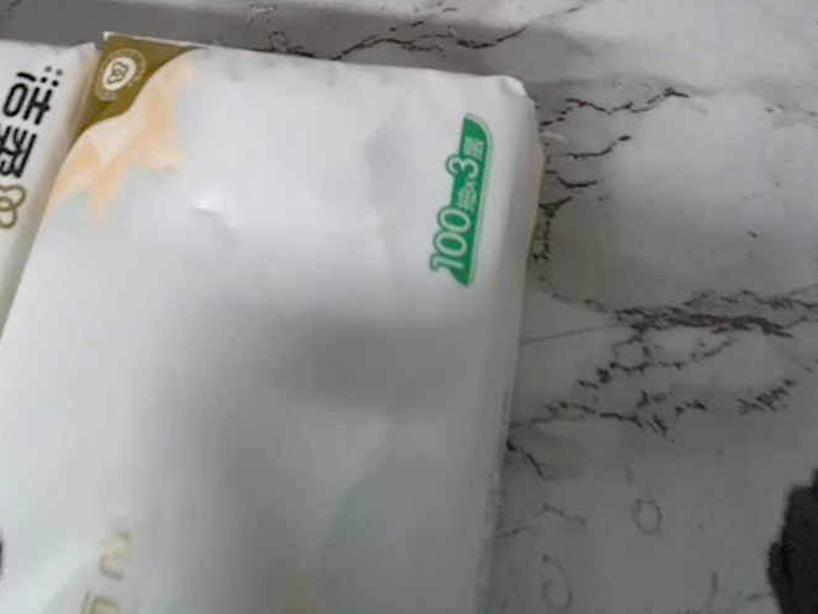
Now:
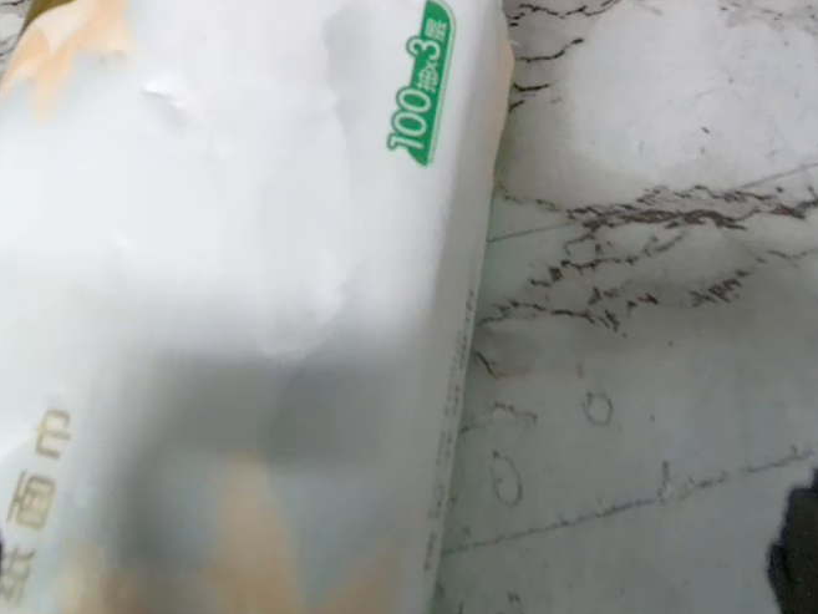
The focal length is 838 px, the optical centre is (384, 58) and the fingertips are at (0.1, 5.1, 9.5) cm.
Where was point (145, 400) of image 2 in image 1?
[202, 521]
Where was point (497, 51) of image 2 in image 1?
[533, 166]
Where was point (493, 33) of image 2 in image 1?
[529, 147]
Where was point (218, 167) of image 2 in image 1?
[268, 287]
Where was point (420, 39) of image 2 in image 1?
[459, 158]
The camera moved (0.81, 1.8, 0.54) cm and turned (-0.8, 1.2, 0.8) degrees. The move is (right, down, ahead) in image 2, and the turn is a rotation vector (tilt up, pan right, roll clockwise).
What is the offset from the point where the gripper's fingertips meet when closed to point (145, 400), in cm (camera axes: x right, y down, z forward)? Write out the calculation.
In image 1: (202, 521)
Lens distortion: small, but non-square pixels can throw off triangulation
Estimated depth ~ 12.0 cm
Right of the camera ~ -3.4 cm
Down from the camera ~ 4.6 cm
Offset = (right, down, depth) - fingertips = (-3.4, 4.6, 12.0) - (0.1, 5.1, 9.5) = (-3.5, -0.5, 2.5) cm
Between the fingers? no
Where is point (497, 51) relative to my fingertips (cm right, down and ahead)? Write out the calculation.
In image 1: (533, 166)
Lens distortion: small, but non-square pixels can throw off triangulation
Estimated depth ~ 15.2 cm
Right of the camera = (x - centre x) * depth / focal length = (497 - 384) * 15.2 / 838 = 2.0 cm
Down from the camera = (y - centre y) * depth / focal length = (51 - 58) * 15.2 / 838 = -0.1 cm
Offset = (right, down, depth) - fingertips = (2.0, -0.1, 15.2) - (0.1, 5.1, 9.5) = (1.9, -5.2, 5.7) cm
Between the fingers? no
